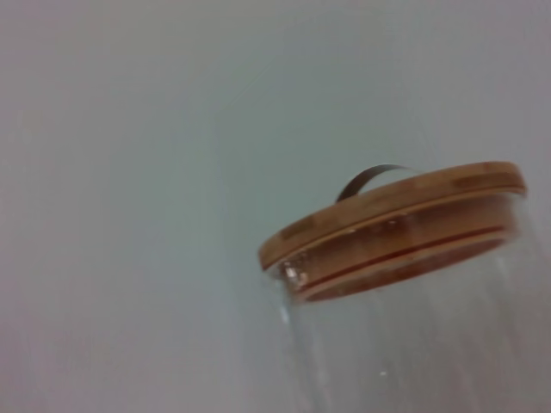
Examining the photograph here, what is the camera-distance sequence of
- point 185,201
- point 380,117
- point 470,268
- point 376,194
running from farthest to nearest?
1. point 185,201
2. point 380,117
3. point 470,268
4. point 376,194

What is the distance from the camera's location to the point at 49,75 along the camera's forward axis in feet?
2.223

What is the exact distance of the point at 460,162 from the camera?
1.376 feet

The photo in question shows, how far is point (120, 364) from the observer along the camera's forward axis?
588mm

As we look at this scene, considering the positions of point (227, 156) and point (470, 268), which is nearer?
point (470, 268)

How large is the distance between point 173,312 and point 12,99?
398 millimetres

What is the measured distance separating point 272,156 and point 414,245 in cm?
29.0

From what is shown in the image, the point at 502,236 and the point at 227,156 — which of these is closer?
the point at 502,236

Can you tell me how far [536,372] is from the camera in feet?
1.202

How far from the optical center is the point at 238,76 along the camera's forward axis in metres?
0.538

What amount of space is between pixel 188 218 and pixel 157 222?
0.043 m

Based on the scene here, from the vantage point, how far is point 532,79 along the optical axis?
0.395 meters

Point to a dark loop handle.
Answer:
(369,179)

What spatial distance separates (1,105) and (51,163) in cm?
13.8

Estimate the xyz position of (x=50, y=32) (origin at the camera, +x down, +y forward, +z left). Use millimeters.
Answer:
(-227, 680, 298)

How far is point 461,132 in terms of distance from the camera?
42.0cm

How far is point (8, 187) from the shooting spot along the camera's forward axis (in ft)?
2.356

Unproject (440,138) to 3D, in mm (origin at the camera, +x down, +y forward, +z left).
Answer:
(-57, 429, -130)
